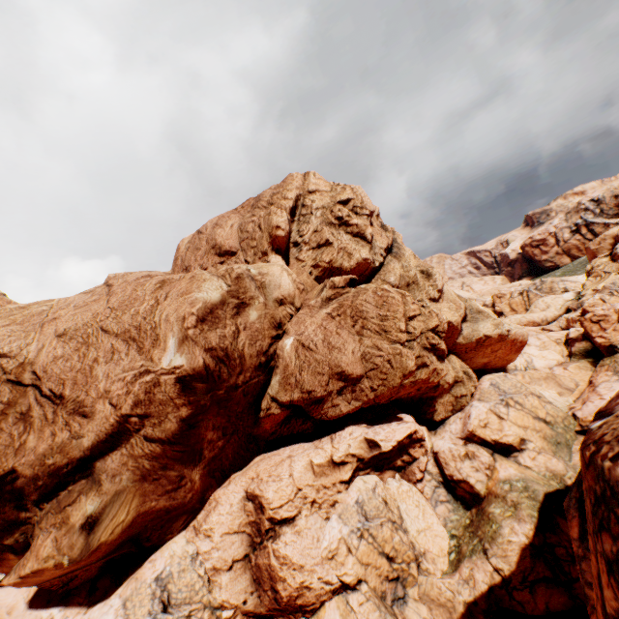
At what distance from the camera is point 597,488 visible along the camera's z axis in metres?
6.82

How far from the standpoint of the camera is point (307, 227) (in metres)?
27.8

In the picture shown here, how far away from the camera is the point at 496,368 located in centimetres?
2894

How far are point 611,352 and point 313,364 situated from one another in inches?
1056

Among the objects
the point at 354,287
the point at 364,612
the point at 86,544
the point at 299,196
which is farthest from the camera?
the point at 299,196

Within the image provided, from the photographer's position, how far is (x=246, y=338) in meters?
19.6

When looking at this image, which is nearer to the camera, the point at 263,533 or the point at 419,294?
the point at 263,533

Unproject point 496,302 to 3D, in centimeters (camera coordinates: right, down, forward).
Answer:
(3870, -150, 6400)

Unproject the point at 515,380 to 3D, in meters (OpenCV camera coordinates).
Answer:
(17.31, 5.96, 25.94)

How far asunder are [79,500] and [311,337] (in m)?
14.8

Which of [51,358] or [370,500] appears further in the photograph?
[370,500]

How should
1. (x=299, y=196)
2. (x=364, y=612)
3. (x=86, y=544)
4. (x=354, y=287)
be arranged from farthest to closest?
1. (x=299, y=196)
2. (x=354, y=287)
3. (x=364, y=612)
4. (x=86, y=544)

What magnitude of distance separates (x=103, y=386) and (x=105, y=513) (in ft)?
19.5

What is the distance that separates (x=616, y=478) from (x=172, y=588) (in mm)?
19335

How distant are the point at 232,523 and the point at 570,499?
16.4 metres

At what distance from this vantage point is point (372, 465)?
21.8m

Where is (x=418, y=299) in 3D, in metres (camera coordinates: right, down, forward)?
(9.12, -0.85, 25.94)

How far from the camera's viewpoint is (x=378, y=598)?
1738 centimetres

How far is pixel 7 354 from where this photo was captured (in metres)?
15.7

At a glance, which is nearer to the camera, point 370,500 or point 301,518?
point 301,518

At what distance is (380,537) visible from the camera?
60.8ft

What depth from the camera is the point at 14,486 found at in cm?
1411

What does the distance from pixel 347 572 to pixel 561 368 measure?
26.7m
